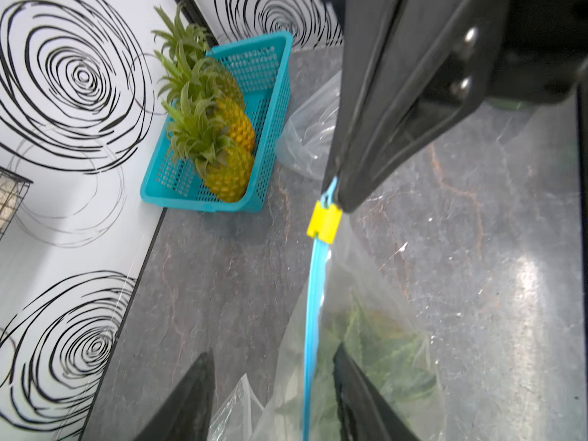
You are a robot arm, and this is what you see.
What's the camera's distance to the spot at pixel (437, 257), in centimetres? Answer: about 37.1 centimetres
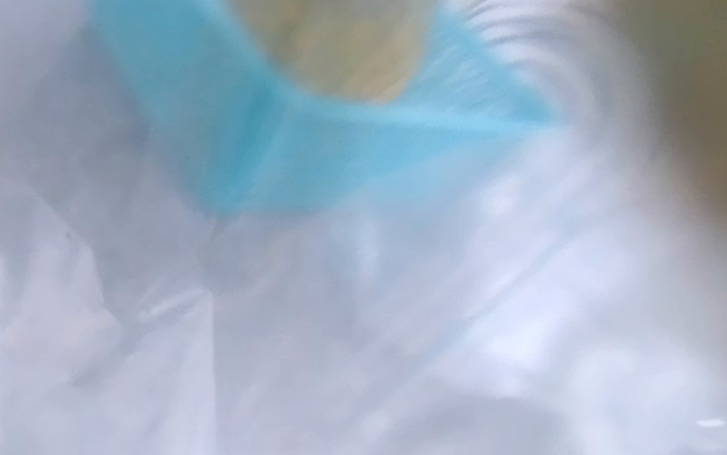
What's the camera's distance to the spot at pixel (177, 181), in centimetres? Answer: about 36.8 centimetres
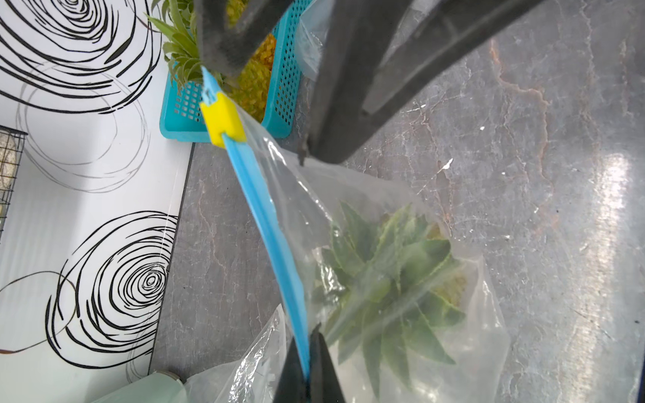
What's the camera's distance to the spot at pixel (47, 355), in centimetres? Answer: about 41.7 centimetres
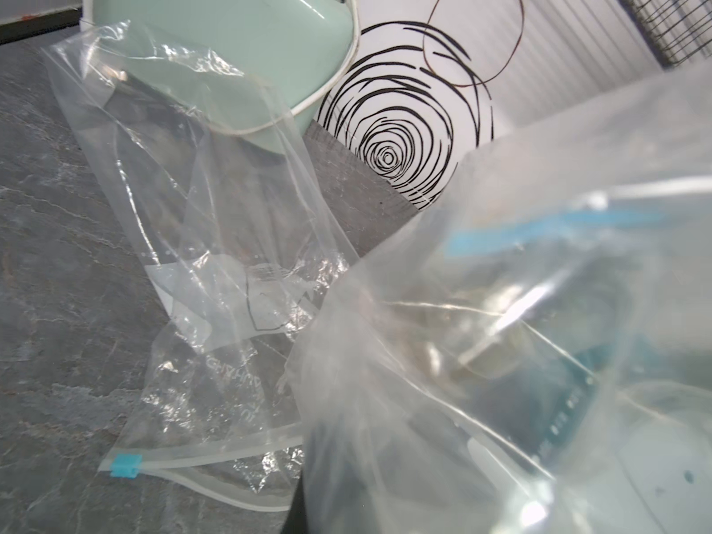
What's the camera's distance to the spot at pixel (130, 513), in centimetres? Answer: about 16.3 centimetres
